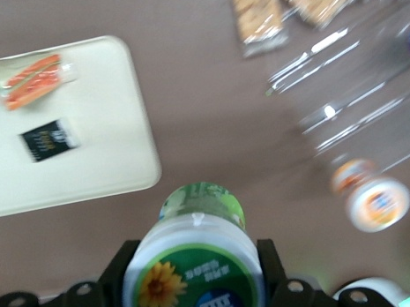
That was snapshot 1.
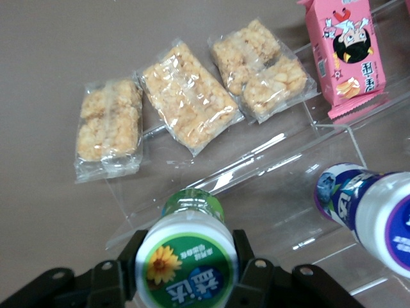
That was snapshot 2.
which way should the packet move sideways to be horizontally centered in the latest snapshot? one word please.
right
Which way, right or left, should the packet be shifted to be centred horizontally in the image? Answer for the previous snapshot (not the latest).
right
